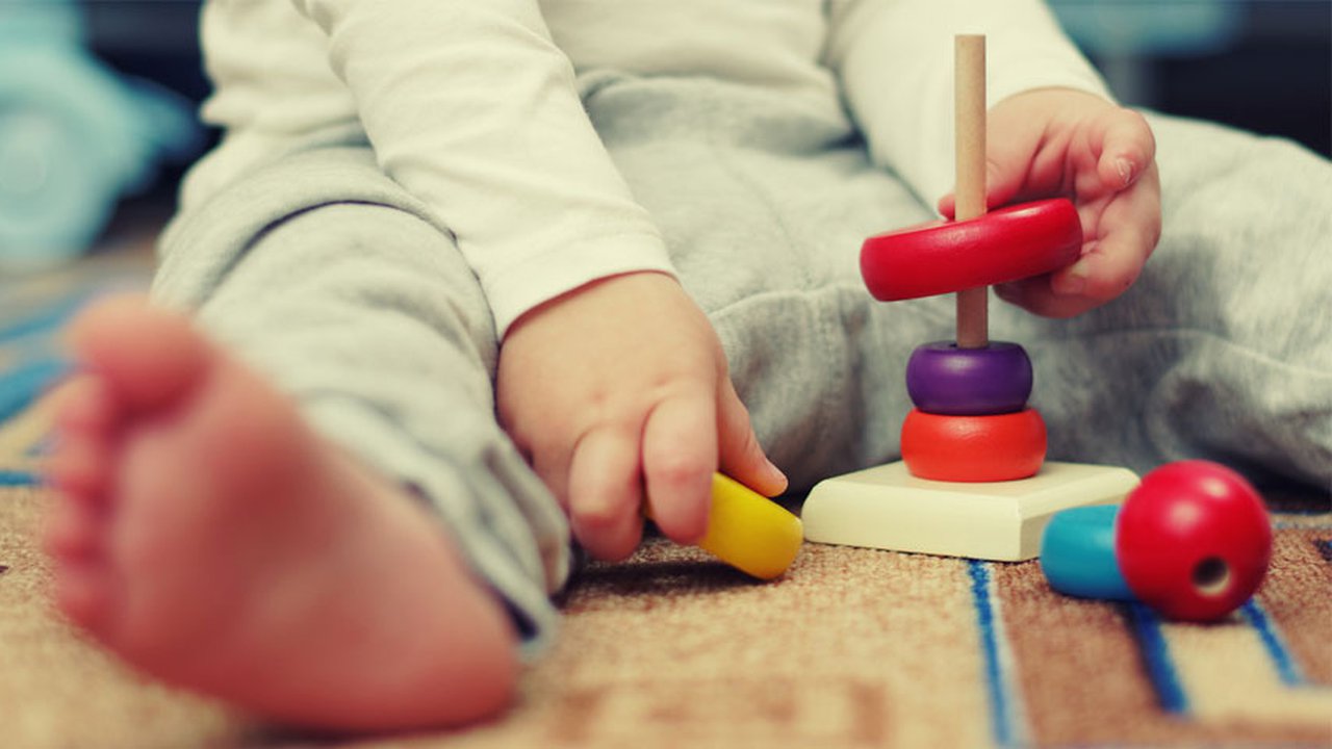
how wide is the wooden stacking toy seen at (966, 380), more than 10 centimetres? no
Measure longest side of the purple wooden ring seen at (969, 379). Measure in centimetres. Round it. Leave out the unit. 4
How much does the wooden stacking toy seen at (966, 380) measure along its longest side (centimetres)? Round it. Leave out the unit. 15
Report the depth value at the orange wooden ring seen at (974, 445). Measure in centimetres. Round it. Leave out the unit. 66
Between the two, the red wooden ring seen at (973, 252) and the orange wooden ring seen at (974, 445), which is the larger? red wooden ring
